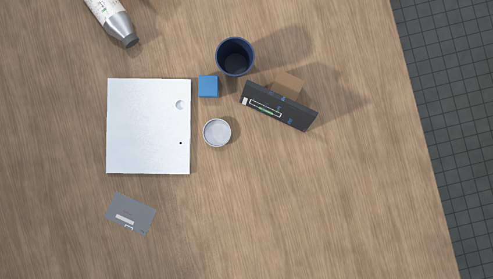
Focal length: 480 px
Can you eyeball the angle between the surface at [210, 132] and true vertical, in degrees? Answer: 90
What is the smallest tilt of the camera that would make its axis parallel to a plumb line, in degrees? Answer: 1
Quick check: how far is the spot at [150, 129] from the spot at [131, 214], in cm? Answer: 16.3
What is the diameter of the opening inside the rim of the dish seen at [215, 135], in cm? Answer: 5.0
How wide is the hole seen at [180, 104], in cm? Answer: 1.8
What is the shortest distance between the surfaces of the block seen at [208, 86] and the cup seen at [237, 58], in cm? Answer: 1.3
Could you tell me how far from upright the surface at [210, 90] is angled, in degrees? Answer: 90
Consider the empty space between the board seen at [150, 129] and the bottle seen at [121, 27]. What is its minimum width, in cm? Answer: 5.5
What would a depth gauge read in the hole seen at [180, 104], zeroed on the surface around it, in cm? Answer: 0.7
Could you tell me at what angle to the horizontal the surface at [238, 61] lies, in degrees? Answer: 0
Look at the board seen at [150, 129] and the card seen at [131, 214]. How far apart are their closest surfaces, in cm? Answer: 3.5
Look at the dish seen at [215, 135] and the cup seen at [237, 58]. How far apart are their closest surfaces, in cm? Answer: 8.1
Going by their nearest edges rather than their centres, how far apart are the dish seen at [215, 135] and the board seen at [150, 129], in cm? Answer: 2.4
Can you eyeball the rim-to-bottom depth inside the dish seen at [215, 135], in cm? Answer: 1.2
